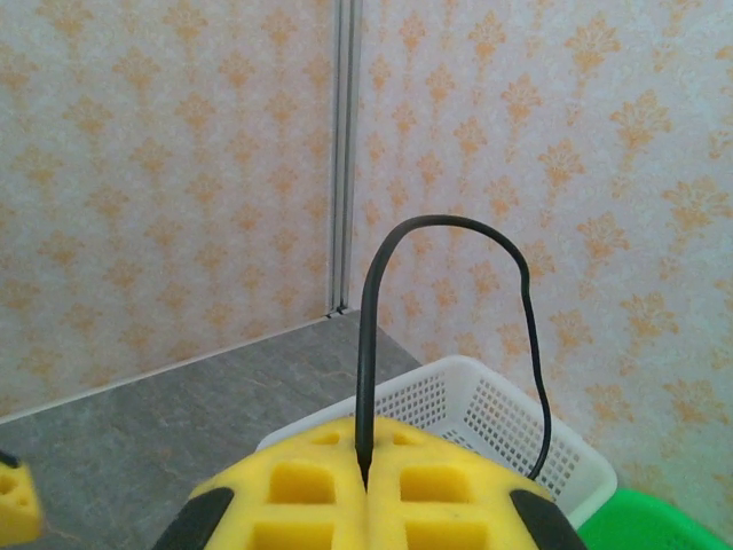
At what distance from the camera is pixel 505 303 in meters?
0.619

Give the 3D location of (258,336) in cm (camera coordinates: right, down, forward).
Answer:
(-23.4, 13.5, 92.9)

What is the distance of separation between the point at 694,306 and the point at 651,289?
0.041 metres

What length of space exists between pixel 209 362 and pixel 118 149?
1.217ft

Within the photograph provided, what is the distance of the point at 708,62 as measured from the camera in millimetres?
374

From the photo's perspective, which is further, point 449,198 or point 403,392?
point 449,198

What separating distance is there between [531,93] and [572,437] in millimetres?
414

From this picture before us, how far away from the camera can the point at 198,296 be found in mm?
815

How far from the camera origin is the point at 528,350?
602 millimetres

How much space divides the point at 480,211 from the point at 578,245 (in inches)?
5.96

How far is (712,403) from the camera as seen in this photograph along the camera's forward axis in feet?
1.405

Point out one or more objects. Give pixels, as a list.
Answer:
- black cable (364, 345)

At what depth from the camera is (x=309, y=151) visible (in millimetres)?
819

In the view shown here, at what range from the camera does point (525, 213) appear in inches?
22.05

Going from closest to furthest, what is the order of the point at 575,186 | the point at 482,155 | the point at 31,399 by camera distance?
the point at 575,186
the point at 482,155
the point at 31,399

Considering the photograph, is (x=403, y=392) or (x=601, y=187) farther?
(x=403, y=392)

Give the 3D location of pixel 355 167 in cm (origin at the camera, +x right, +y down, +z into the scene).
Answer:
(-3.0, -19.6, 85.0)

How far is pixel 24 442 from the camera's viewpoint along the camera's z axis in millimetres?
612
